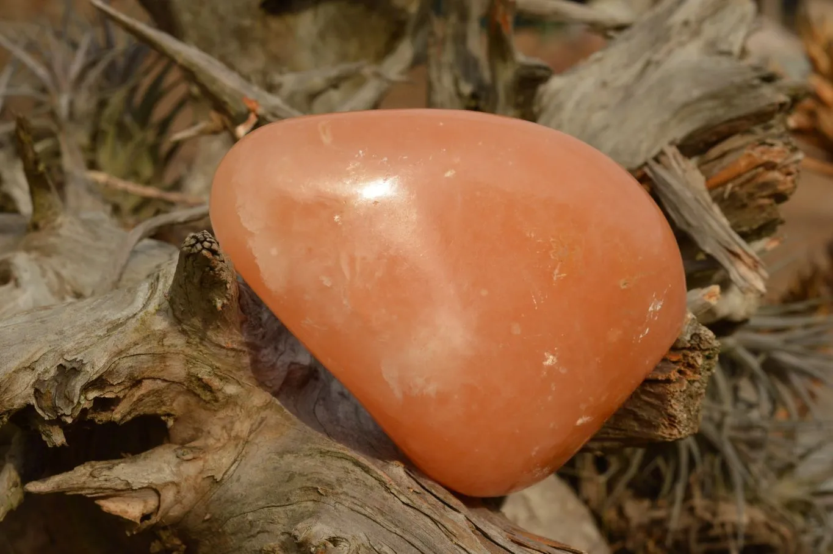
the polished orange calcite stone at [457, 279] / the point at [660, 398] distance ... 6.0cm
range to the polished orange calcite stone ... 22.4cm
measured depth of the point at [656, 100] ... 30.9cm
